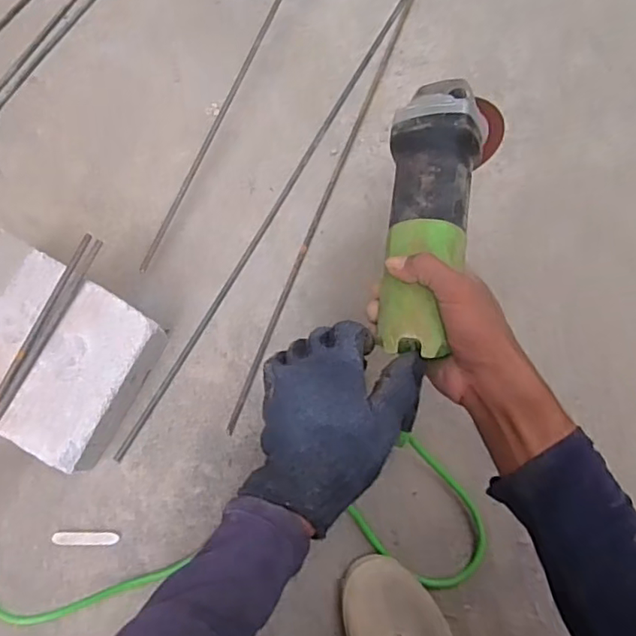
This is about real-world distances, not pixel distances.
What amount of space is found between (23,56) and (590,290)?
0.782 m

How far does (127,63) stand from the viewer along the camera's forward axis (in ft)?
2.174

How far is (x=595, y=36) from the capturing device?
775 mm

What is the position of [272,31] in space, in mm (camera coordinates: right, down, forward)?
(-64, -395, 719)

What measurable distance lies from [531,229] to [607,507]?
1.330ft

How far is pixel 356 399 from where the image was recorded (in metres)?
0.382

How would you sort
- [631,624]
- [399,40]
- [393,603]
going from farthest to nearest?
[399,40], [393,603], [631,624]

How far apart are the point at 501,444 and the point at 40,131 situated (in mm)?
620

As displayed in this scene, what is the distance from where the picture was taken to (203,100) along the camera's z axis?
0.674m

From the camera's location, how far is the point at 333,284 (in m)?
0.645

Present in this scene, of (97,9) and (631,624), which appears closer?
(631,624)

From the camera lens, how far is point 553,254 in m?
0.695

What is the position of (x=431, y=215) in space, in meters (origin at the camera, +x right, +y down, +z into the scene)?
(0.085, -0.082, 0.436)

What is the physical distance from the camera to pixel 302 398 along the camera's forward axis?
1.258ft

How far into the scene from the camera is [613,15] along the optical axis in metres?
0.790

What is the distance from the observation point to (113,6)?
694mm

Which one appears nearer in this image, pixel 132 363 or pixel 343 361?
pixel 343 361

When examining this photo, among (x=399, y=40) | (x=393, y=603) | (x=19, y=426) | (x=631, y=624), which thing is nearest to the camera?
(x=631, y=624)

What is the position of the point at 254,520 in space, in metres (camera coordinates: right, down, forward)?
(-0.042, 0.124, 0.345)

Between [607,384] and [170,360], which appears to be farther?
[607,384]

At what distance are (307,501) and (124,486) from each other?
0.299 m

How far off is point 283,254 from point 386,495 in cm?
28.5

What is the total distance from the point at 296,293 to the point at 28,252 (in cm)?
29.4
